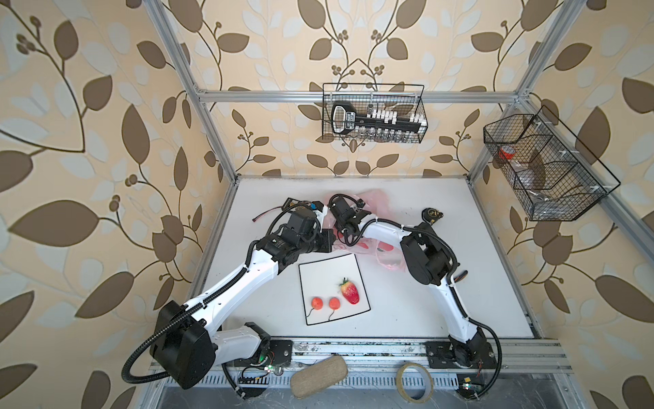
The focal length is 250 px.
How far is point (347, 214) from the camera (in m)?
0.823
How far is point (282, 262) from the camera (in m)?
0.567
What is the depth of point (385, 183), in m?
1.218
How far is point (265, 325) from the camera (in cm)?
83.8
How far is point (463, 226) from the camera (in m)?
1.054
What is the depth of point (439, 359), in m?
0.741
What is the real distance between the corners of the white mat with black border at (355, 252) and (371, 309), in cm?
20.4
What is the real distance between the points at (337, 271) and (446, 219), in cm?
54.1
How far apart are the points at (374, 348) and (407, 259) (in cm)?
35.8
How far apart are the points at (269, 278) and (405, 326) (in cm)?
51.4
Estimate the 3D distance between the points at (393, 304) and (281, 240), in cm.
48.4
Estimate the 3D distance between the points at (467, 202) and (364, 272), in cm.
60.7
